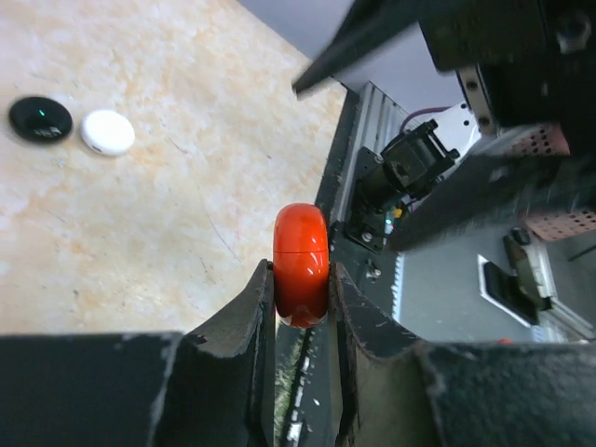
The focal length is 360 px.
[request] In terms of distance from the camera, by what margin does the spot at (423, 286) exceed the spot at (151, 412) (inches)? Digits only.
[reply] 20.5
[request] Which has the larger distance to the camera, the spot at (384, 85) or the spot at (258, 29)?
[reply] spot at (384, 85)
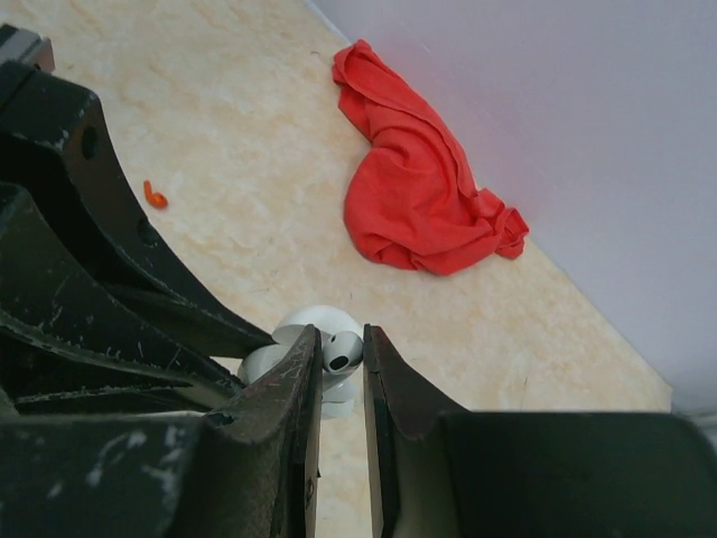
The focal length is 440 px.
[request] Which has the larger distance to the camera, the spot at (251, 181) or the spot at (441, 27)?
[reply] spot at (441, 27)
